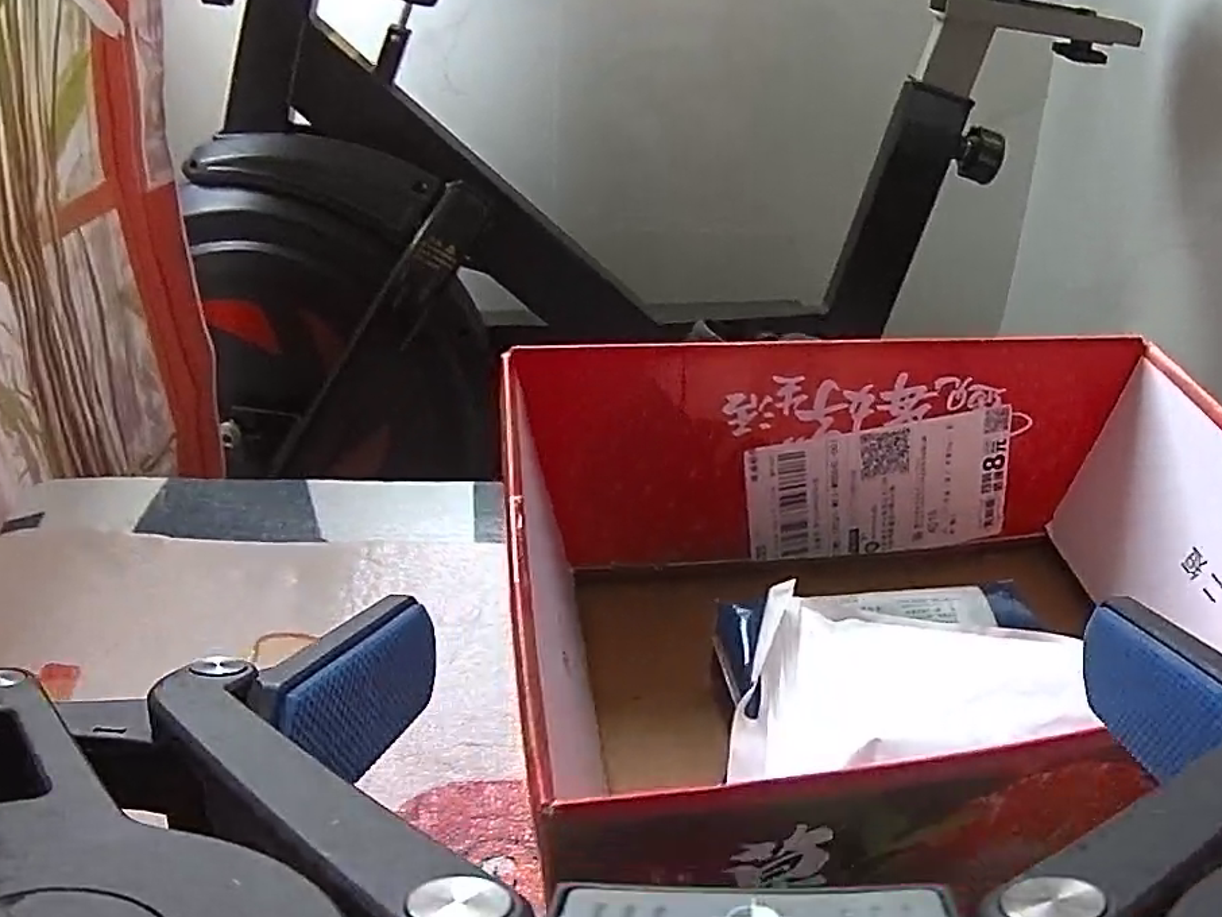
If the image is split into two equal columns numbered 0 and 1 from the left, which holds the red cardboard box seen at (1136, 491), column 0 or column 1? column 1
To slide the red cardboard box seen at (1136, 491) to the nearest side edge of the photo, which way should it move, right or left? right
